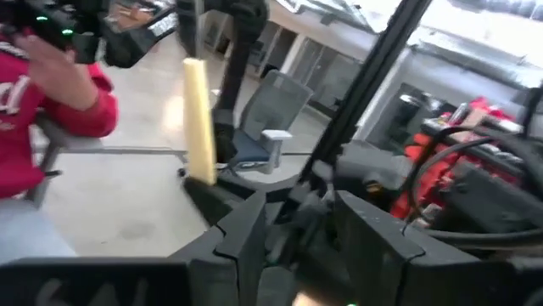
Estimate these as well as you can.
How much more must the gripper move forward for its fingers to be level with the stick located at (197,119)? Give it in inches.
~3.0 inches
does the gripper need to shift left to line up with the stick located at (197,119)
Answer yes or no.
Yes
